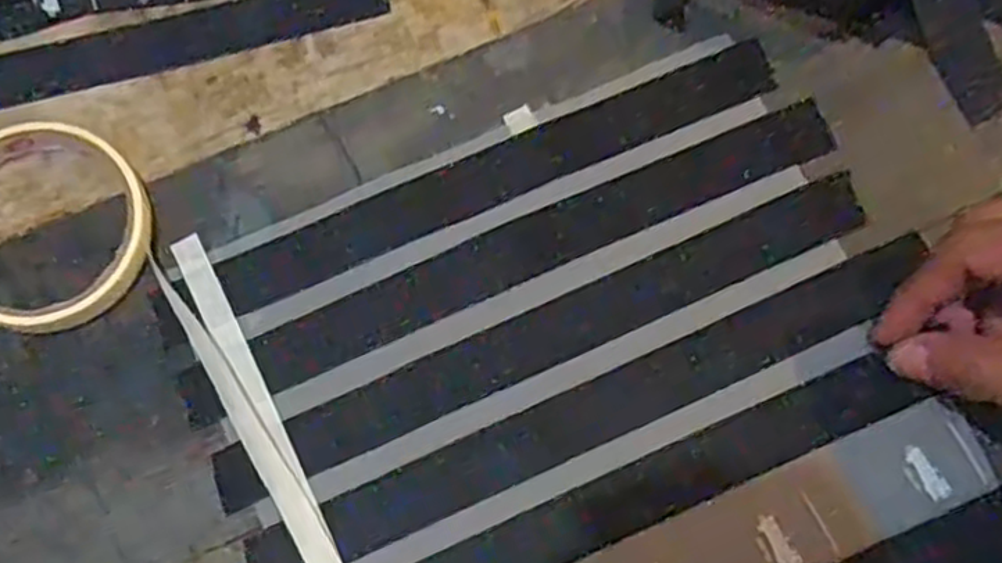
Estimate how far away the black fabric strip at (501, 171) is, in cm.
35.9
